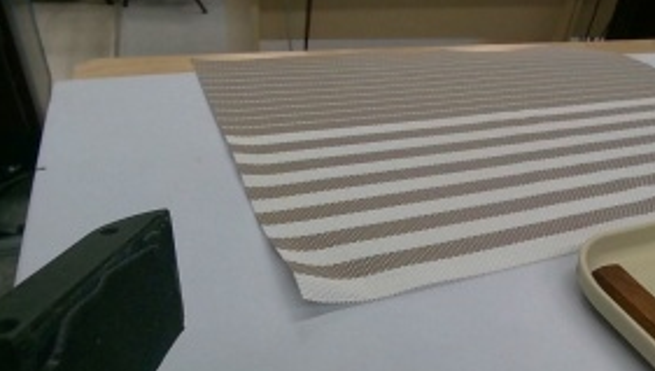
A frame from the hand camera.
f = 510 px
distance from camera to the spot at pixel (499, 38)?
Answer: 184.4 centimetres
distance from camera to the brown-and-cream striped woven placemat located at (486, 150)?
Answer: 32.4 centimetres
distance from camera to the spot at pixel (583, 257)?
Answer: 21.3 centimetres
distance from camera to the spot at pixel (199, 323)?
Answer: 19.3 centimetres
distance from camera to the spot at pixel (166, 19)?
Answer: 291.4 centimetres
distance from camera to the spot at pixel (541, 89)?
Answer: 42.8 centimetres
